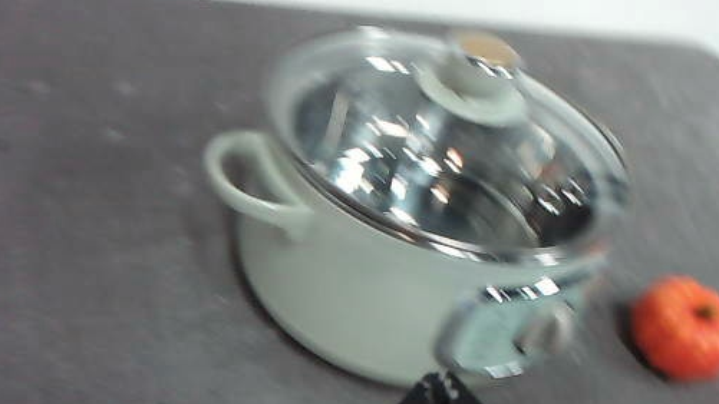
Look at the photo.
Which item is narrower across in real life, the knob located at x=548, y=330 or the orange pumpkin?
the knob

Compared to the orange pumpkin, does the knob lie to the left or the right in this wrist-camera image?
left

